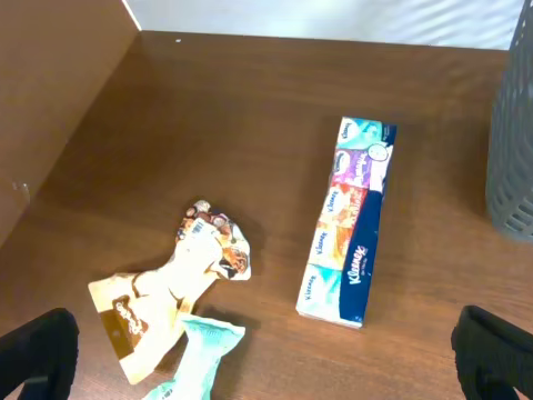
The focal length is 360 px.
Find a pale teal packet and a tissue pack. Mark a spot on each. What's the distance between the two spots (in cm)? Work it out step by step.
Pale teal packet: at (201, 356), depth ≈ 42.0 cm
Tissue pack: at (351, 222), depth ≈ 42.9 cm
Difference across the image ≈ 23.5 cm
Depth difference = 42.9 - 42.0 = 0.9 cm
Straight-line distance = √(difference across the image² + depth difference²) = √(23.5² + 0.9²) = 23.5 cm
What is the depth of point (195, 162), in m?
0.585
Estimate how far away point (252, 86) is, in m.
0.641
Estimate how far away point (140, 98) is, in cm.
68.2
